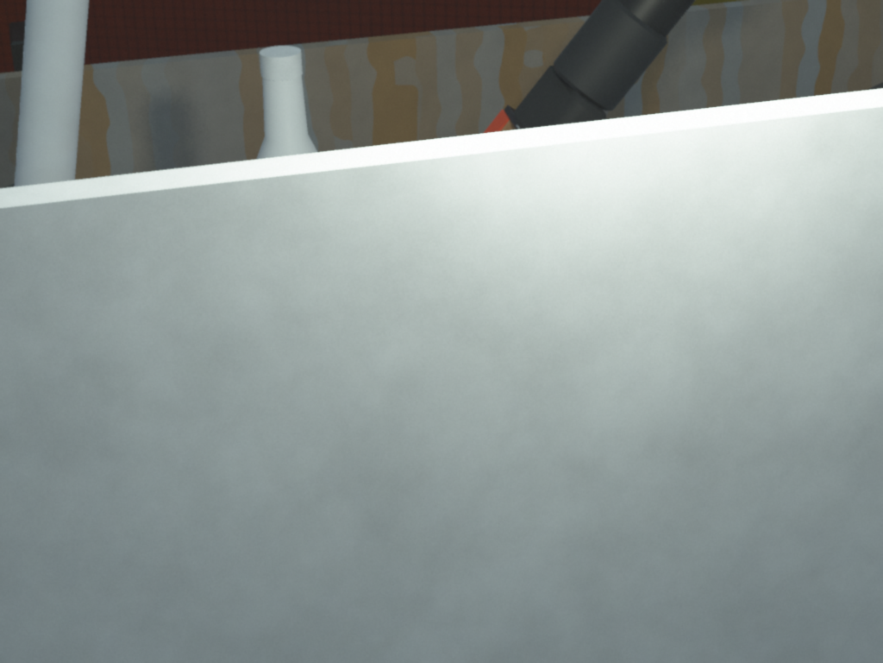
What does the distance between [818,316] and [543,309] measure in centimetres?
12.4

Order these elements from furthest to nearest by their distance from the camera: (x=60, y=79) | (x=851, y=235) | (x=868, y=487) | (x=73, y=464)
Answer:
(x=60, y=79)
(x=868, y=487)
(x=851, y=235)
(x=73, y=464)

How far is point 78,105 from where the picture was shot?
1353mm

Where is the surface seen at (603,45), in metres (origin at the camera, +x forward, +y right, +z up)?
(1.186, 0.121, 0.214)

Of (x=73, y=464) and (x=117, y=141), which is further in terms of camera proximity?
(x=117, y=141)

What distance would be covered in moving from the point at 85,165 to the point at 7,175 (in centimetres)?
7.9

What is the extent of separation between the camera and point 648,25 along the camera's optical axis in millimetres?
1181

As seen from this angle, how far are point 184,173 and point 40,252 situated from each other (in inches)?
2.37

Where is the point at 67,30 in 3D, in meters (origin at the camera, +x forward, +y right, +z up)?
(1.320, -0.312, 0.251)

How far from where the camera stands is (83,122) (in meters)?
1.609

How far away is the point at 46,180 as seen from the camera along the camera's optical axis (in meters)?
1.349

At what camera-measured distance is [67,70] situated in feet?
4.365

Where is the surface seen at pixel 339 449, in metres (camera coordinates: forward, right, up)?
(0.635, -0.041, -0.047)

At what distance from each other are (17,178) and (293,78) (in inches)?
13.45

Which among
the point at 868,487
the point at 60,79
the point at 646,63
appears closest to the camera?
the point at 868,487

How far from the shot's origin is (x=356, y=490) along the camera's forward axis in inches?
25.40

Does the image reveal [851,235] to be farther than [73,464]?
Yes

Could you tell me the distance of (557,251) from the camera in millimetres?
622

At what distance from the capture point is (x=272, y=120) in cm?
115.1

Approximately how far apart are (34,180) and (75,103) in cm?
7.5

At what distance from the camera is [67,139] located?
53.13 inches

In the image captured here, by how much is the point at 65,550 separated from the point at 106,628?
42 millimetres

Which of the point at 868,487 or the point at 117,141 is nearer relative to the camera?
the point at 868,487
